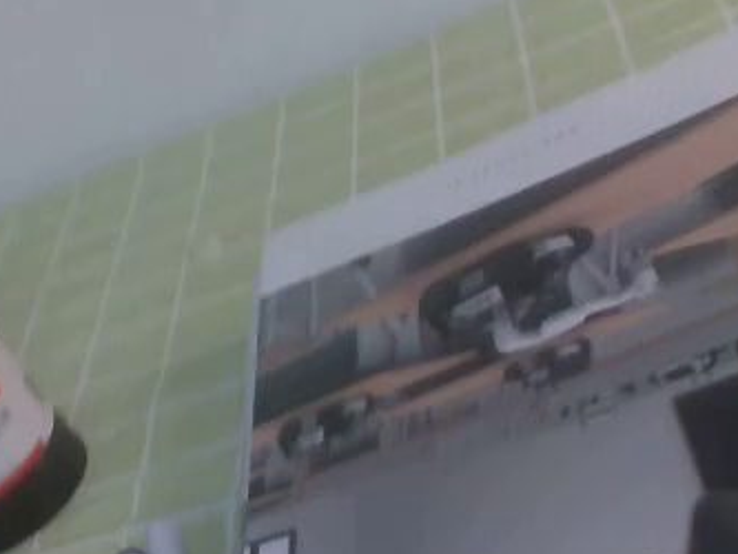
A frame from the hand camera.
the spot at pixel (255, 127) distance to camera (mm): 784
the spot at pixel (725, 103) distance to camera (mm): 471
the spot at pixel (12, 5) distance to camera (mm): 777
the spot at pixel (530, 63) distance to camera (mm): 696
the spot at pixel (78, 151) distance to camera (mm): 835
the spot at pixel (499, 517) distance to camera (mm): 365
